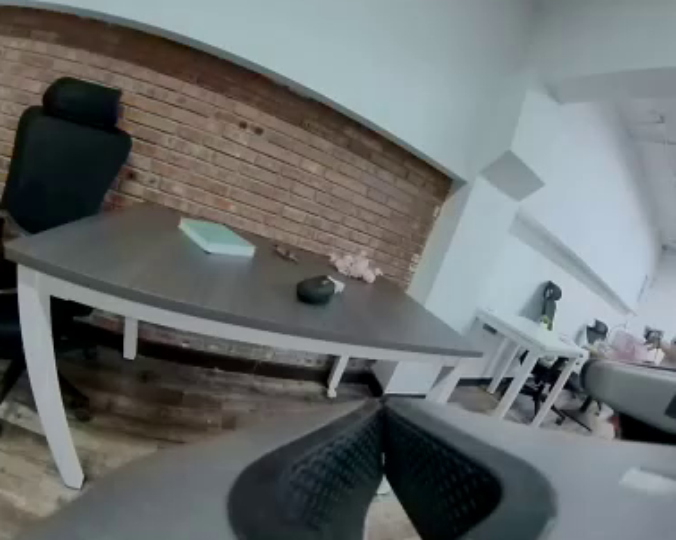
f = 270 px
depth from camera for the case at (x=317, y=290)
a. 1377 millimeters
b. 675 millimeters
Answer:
b
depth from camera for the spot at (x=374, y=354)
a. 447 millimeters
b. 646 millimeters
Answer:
b
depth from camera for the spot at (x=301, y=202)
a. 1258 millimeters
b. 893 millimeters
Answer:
a
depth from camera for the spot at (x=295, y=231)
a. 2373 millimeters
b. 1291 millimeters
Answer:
b
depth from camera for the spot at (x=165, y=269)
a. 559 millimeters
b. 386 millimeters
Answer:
a
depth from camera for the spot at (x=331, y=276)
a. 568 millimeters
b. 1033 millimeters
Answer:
b
